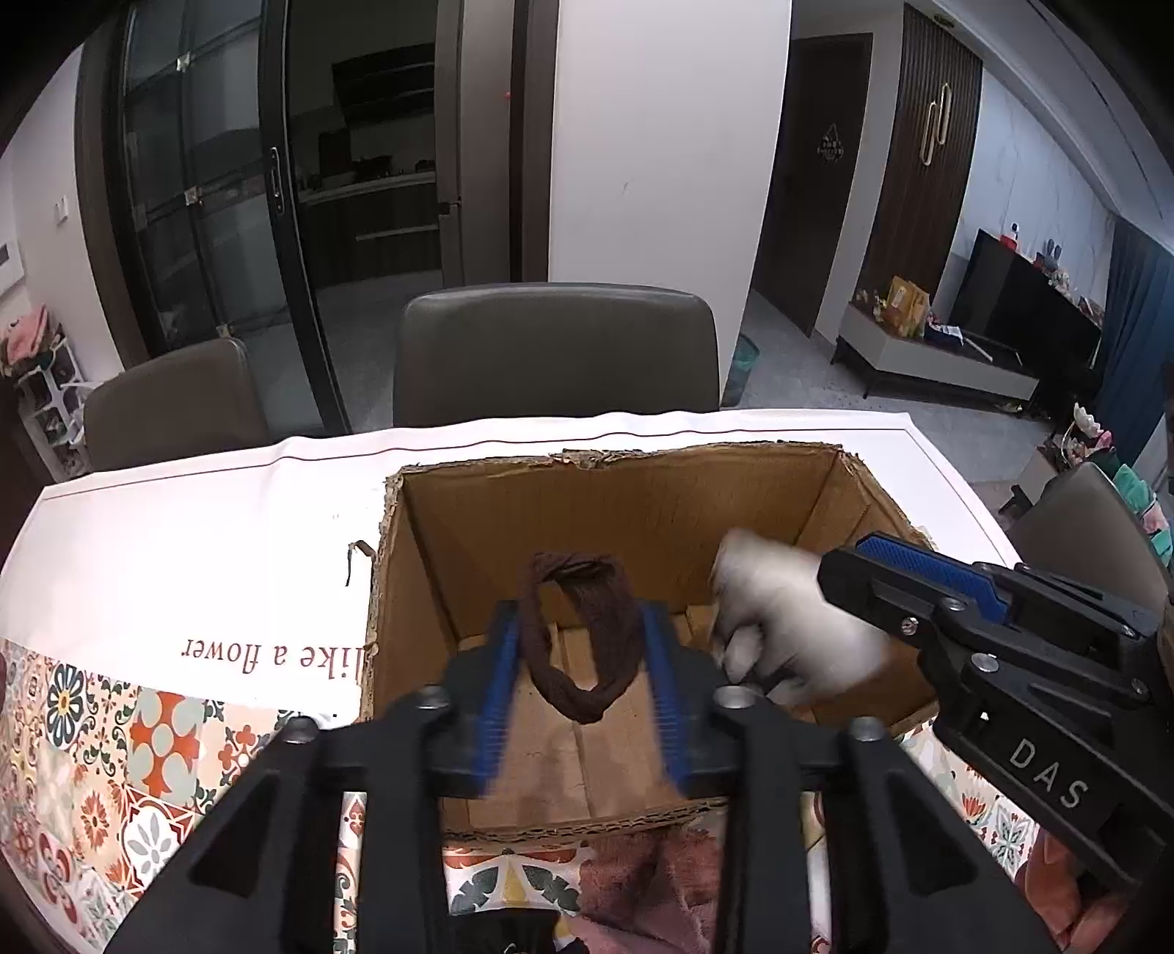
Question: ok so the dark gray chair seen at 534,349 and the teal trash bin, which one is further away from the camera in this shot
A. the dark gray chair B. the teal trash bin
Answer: B

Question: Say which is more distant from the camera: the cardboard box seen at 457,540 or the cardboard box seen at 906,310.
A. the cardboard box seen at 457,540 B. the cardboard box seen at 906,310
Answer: B

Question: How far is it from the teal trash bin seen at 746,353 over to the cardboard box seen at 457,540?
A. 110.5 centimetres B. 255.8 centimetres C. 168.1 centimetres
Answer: C

